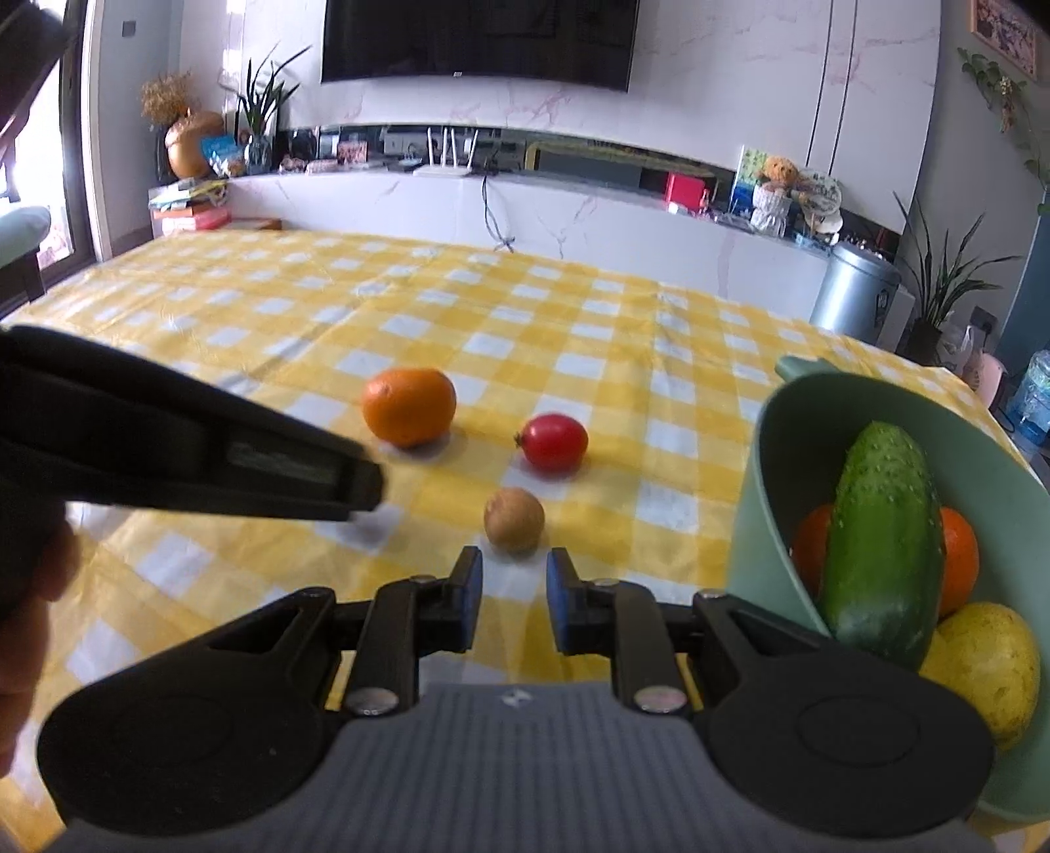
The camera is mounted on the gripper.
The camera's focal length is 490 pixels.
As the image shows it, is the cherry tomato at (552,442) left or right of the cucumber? left
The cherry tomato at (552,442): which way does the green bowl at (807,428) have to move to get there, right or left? left
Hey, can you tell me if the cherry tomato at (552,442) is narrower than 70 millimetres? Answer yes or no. Yes
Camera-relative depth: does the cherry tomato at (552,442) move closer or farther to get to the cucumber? closer
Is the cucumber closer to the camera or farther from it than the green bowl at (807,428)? closer
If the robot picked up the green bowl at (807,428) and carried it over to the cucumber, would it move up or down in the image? down
